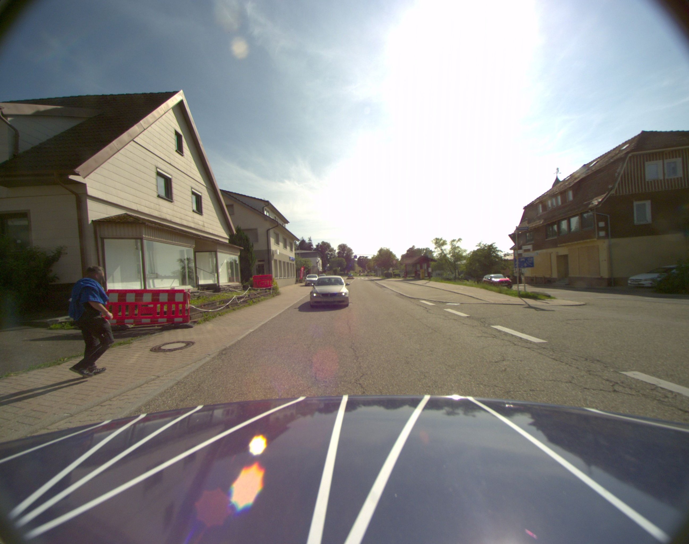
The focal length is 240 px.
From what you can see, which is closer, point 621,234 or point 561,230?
point 621,234

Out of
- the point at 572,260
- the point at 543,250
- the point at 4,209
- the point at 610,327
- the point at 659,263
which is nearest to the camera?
the point at 610,327

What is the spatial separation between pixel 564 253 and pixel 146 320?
33701 millimetres

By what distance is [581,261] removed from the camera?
22.5m

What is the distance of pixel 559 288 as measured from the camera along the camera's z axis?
79.5ft

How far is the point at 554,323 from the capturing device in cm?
756

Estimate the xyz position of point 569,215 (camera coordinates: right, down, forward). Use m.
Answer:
(20.65, -5.46, 22.31)

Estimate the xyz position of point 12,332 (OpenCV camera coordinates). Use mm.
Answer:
(-8665, 1512, 6287)

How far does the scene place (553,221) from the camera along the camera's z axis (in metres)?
24.8

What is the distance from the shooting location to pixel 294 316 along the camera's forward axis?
31.7 feet

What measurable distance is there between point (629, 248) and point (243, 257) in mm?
30630

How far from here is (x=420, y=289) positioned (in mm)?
20274

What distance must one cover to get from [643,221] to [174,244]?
3548cm

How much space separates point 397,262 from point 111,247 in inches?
1777

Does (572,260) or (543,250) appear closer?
(572,260)

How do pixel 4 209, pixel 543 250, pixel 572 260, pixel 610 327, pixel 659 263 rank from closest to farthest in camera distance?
pixel 610 327 < pixel 4 209 < pixel 659 263 < pixel 572 260 < pixel 543 250

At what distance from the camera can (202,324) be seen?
781 centimetres

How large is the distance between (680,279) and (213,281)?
27.1 m

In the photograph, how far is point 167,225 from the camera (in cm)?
1116

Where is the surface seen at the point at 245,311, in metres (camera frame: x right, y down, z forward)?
(-4.57, 1.65, 11.00)

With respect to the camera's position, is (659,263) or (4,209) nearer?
(4,209)

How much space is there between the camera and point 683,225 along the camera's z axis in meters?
18.4

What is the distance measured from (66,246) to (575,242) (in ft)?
109
